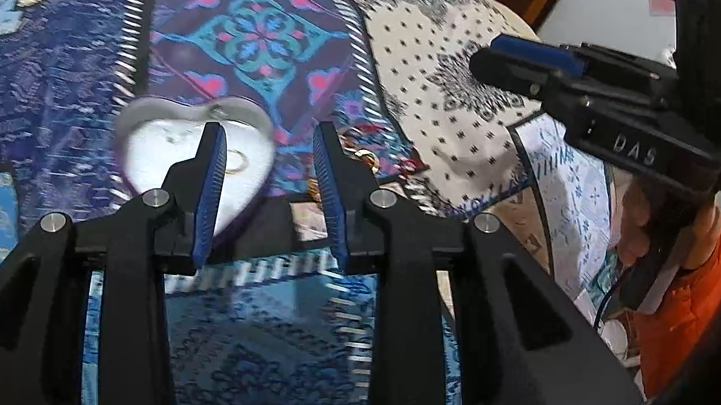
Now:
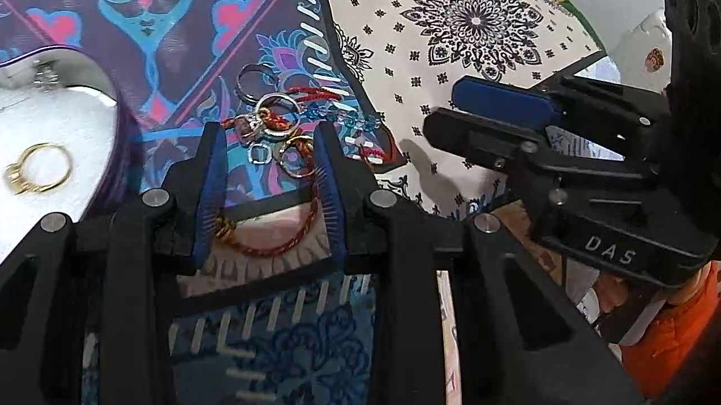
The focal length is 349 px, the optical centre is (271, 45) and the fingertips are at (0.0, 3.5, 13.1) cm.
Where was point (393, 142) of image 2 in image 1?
[419, 158]
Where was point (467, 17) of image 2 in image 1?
[472, 78]
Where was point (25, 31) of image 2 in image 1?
[186, 85]
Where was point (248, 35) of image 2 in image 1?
[330, 94]
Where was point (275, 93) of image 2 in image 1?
[348, 127]
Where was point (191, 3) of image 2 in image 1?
[294, 73]
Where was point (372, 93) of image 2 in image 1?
[406, 129]
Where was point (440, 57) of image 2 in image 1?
[452, 106]
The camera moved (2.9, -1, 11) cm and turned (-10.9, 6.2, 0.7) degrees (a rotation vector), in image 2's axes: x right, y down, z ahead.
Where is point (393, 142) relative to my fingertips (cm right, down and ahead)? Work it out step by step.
Match in image 1: (419, 158)
Lens distortion: too large to triangulate
Depth: about 16.3 cm
Right of the camera: about 6.1 cm
Down from the camera: about 4.9 cm
From the fingertips = (right, down, depth) - fingertips = (6.1, 4.9, 16.3) - (0.0, 3.5, 13.1) = (6.1, 1.4, 3.2) cm
Between the fingers? no
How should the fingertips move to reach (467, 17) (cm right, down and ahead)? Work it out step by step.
Match in image 1: (472, 78)
Lens distortion: too large to triangulate
Depth: about 21.8 cm
Right of the camera: about 13.9 cm
Down from the camera: about -2.0 cm
From the fingertips = (right, down, depth) - fingertips = (13.9, -2.0, 21.8) - (0.0, 3.5, 13.1) = (13.9, -5.5, 8.7) cm
Between the fingers? no
